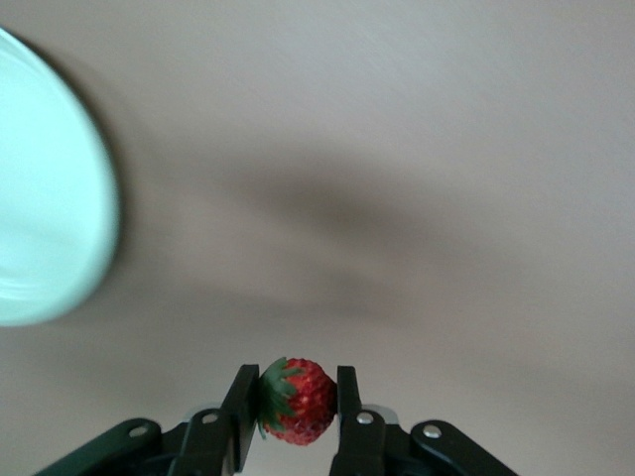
Would the spot at (356, 44) be farther from the viewpoint than the spot at (354, 332)?

No

Is the spot at (166, 370) in excess of 700 millimeters from the lens?

No

Can you measure the spot at (483, 383) to the spot at (356, 44)? (in millimeters) No need to be exact.

250 millimeters

what is distance of the spot at (168, 92) to the camera
(in millimeters) No need to be exact.

231 millimeters

Compute the norm of the vector from the spot at (536, 38) to the spot at (166, 370). (in millimeters) No need to be exact.

332 millimeters

Camera-to-spot at (483, 383) range? (in millimeters) No need to be exact.

285 millimeters

